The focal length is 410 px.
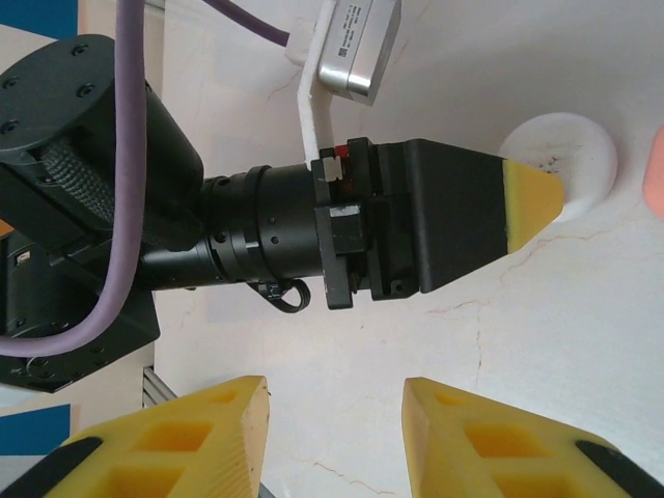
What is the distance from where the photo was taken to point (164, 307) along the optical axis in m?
0.71

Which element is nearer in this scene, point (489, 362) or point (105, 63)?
point (105, 63)

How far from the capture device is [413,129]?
0.27 m

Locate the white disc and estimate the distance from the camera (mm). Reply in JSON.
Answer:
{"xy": [576, 145], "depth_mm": 184}

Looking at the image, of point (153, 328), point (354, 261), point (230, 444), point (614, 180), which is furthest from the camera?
point (153, 328)

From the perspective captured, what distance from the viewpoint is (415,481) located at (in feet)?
0.27

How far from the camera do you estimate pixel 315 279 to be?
35.5cm

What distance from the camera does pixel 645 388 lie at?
0.554 feet

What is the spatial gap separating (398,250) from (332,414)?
0.758 feet

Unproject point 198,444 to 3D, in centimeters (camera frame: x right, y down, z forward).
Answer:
(-2.3, 3.4, 7.1)

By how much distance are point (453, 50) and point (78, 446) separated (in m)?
0.27

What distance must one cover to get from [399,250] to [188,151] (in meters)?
0.09

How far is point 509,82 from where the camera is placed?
8.59 inches

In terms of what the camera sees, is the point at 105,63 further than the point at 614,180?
No

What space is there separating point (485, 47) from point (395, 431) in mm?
249

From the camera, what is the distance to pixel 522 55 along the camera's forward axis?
213 mm

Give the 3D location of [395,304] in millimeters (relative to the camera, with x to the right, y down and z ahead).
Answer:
(45, 38, 281)

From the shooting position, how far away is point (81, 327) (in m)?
0.13
